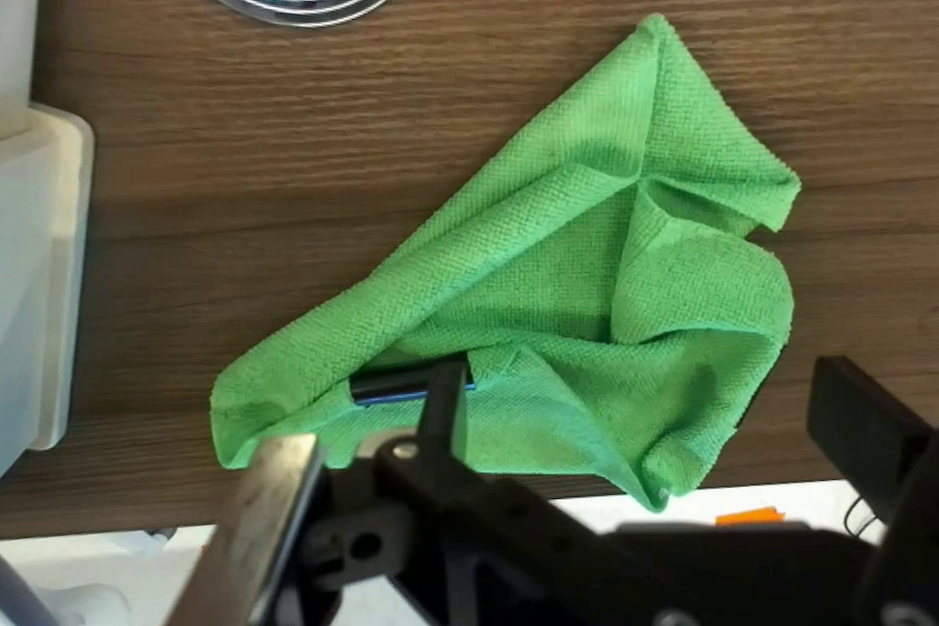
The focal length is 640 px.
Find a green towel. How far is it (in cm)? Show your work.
Pixel: (534, 278)
Opposite edges: (426, 221), (664, 507)
Size in pixels = sqrt((664 - 426)^2 + (507 - 221)^2) = 372 px
True size: about 15.7 cm
Distance = focal length * true size / size in pixels = 640 * 15.7 / 372 = 27.0 cm
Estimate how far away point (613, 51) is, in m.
0.223
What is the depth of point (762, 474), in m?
0.338
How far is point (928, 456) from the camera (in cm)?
11.2
